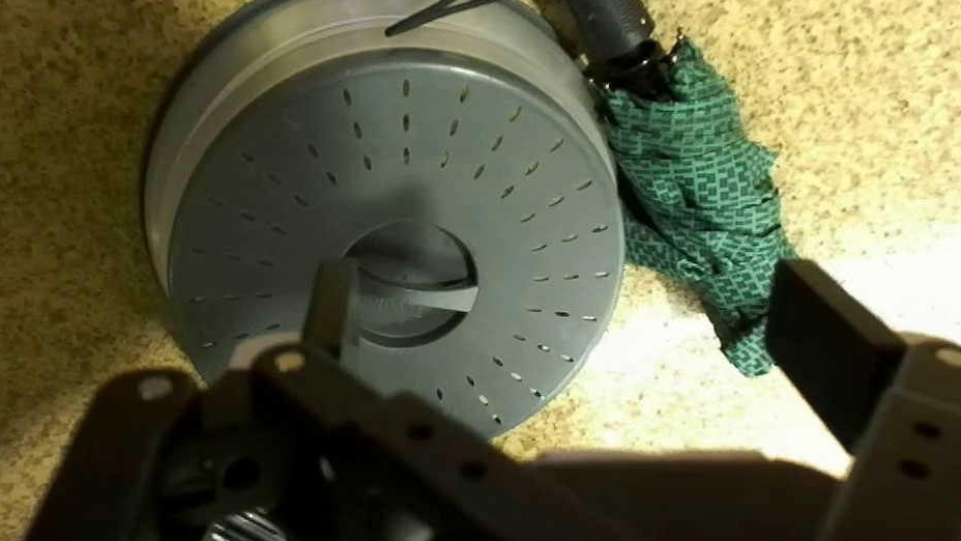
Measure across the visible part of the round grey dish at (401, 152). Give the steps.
True size ~ 22.7 cm
Edges: (152, 142), (621, 233)
Size in the image = sqrt((621 - 152)**2 + (233 - 142)**2) = 478 px
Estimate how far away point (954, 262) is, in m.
0.492
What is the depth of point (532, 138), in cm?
32.6
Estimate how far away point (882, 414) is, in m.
0.096
